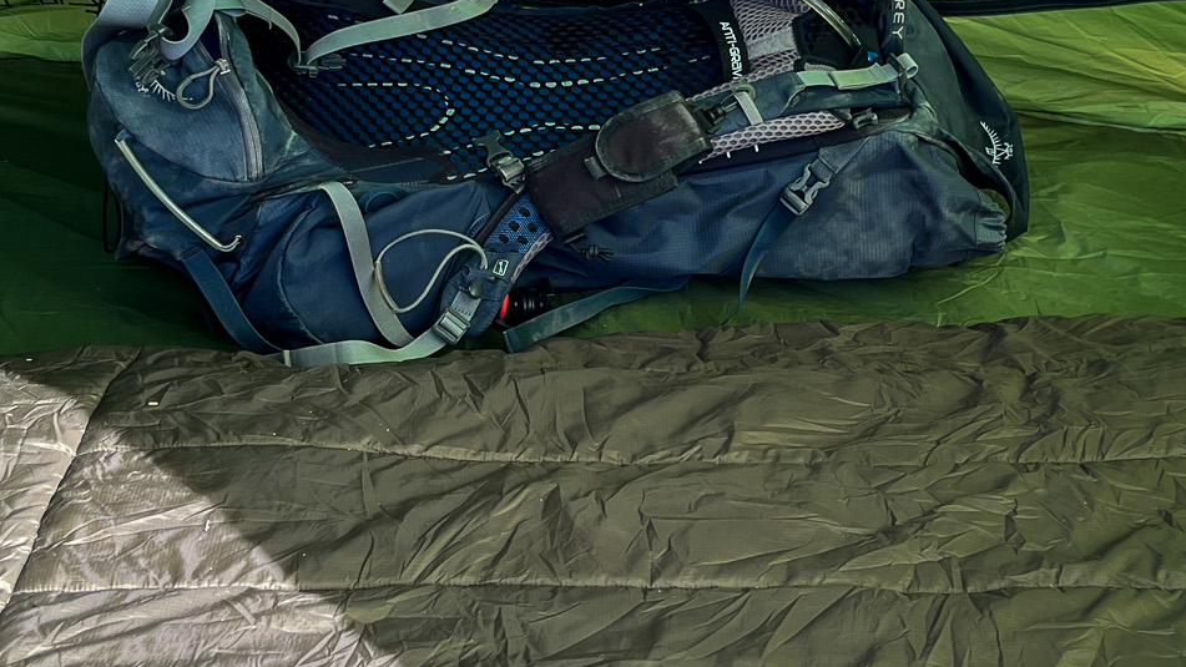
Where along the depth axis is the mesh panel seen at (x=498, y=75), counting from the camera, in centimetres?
213.5 cm
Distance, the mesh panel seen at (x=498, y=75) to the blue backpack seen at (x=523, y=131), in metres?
0.054 m
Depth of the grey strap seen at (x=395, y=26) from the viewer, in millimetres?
2127 mm
